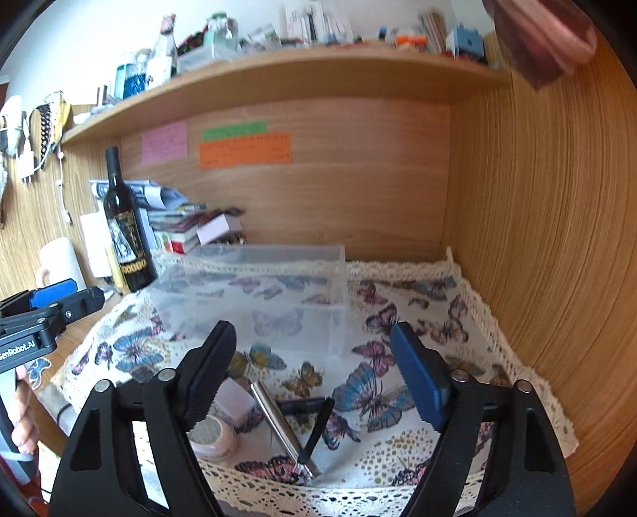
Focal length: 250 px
Q: Kindly provide the distance between point <251, 176> and point <334, 428>. I need it in inches.
A: Around 18.1 inches, point to point.
Q: Kindly provide the distance between point <419, 89> and point <288, 235>. I need it in inches.
A: Around 15.1 inches, point to point.
Q: Kindly provide the distance between point <239, 225> and point <262, 146>. I need it in inches.
A: Around 6.9 inches, point to point.
Q: Tell me the distance from the viewpoint to point <334, 428>. I need it in inches.
A: That's 7.4 inches.
Q: What's the distance to point <239, 225> from the camera position (inches)?
A: 20.0 inches.
Q: Check which of point <419, 89> and point <251, 176> is farther from the camera.
A: Point <251, 176> is farther.
